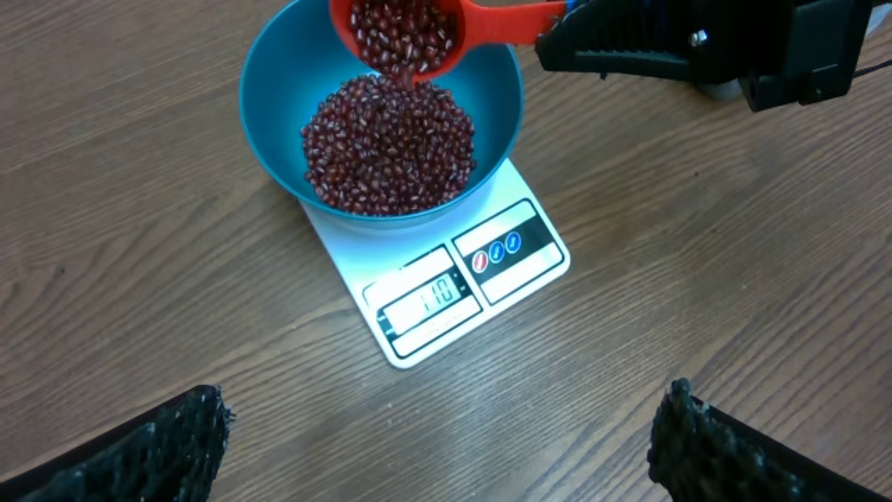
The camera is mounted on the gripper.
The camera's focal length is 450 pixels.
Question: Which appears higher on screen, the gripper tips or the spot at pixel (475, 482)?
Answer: The gripper tips

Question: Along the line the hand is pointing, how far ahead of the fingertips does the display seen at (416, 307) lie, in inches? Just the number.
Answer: 7.7

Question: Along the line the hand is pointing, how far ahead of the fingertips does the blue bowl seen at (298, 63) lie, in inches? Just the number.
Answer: 10.2

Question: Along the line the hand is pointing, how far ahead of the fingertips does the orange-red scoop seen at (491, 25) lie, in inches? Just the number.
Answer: 5.8

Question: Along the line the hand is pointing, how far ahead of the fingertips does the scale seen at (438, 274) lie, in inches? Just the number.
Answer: 8.3

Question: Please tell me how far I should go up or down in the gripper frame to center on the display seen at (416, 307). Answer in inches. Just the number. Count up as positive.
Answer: -4.0

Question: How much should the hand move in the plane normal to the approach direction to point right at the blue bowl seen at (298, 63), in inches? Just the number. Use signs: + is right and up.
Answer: (-3.9, 2.1)

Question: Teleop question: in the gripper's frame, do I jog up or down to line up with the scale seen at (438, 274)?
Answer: down

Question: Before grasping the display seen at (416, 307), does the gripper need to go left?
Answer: Yep

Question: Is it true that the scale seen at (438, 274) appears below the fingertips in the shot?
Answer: Nope

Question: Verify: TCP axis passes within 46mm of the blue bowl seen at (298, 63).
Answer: Nope

